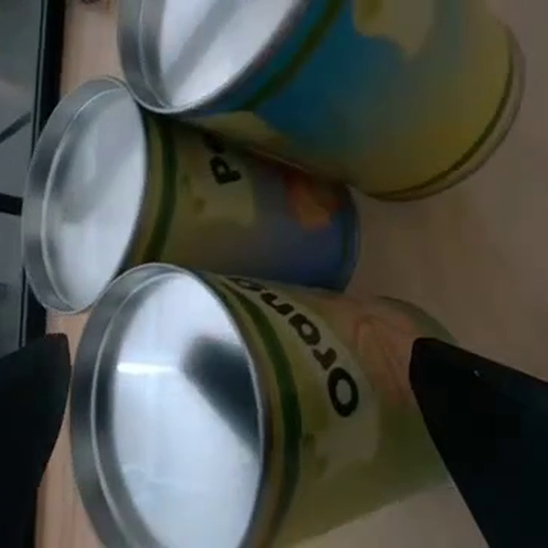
Query: How far is the can at [364, 86] from my fingertips? Give it in inches.
Result: 2.7 inches.
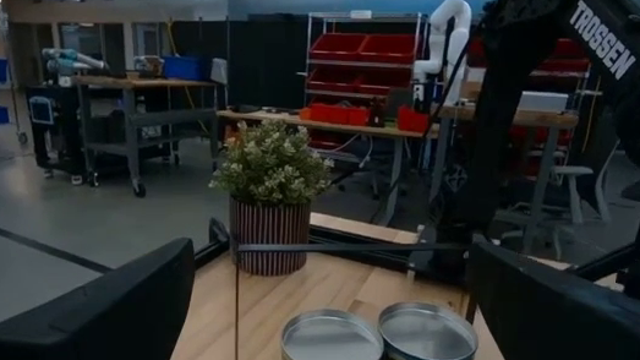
Query: How far is the can at [331, 342] from my fingertips? Give it in inches.
Result: 6.9 inches.
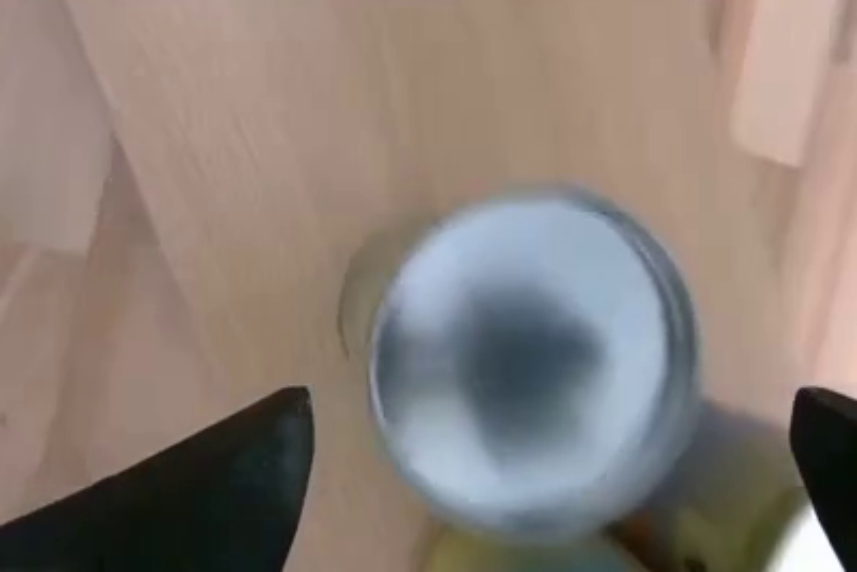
Query: How far is the can at [530, 345] from my fingertips? Give it in inches.
Result: 0.8 inches.
